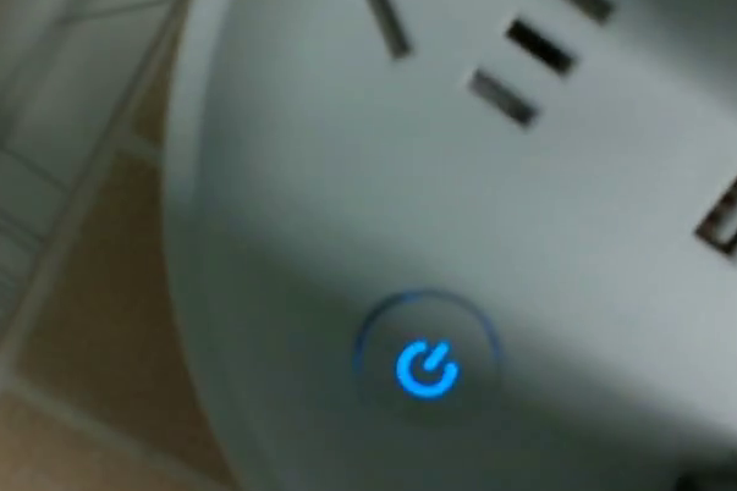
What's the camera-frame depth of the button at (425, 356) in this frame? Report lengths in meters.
The depth is 0.121 m.
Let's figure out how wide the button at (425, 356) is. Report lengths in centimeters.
I'd put it at 1.6 cm.
